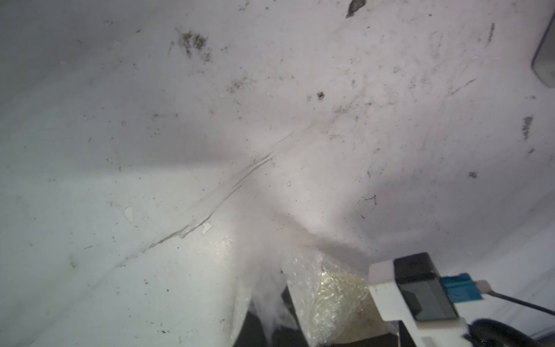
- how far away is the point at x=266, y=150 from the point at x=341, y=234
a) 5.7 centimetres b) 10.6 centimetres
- b) 10.6 centimetres
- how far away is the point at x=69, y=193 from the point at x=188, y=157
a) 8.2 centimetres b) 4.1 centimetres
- a) 8.2 centimetres
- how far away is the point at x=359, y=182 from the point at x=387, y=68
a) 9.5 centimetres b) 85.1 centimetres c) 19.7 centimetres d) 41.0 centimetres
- a) 9.5 centimetres
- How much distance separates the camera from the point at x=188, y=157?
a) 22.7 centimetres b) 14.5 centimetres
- b) 14.5 centimetres
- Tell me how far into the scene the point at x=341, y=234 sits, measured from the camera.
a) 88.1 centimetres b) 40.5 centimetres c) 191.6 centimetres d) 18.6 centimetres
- d) 18.6 centimetres
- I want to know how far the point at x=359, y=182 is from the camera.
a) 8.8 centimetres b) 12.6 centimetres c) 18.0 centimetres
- c) 18.0 centimetres
